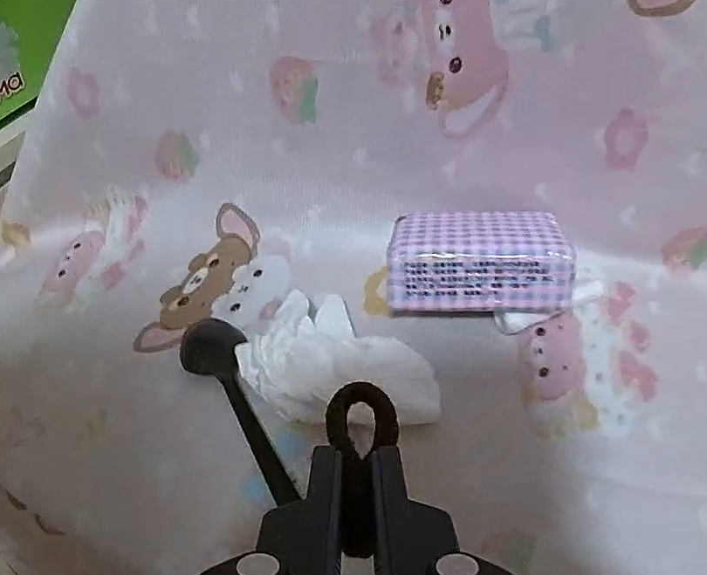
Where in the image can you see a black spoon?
[238,400]

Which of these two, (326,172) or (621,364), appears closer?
(621,364)

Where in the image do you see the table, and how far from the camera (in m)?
(531, 129), 0.213 m

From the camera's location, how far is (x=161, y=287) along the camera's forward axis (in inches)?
10.46

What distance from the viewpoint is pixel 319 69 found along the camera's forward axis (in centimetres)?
22.7

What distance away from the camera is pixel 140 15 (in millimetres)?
223

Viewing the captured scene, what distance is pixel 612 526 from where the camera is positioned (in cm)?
14.6

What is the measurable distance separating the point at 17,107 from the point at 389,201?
492mm

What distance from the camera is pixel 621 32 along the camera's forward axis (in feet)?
0.568

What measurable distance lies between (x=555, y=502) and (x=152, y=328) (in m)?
0.191

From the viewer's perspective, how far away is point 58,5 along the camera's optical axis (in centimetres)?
48.9

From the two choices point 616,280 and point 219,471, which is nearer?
point 219,471

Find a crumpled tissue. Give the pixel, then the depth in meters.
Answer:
(339,365), 0.197 meters

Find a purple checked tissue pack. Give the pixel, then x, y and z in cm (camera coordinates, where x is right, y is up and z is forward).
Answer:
(478, 260), at (4.7, 1.0, 19.6)

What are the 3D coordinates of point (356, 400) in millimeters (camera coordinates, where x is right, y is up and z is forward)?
(1, -32, 149)

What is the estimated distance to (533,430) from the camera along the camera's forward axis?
0.586 ft

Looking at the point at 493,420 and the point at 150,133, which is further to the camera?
the point at 150,133

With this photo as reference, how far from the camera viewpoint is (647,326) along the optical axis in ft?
0.679

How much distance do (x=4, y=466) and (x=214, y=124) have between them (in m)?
0.193

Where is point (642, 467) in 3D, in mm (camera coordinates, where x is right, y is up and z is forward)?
(101, -61, 160)

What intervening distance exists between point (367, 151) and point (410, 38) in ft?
0.192
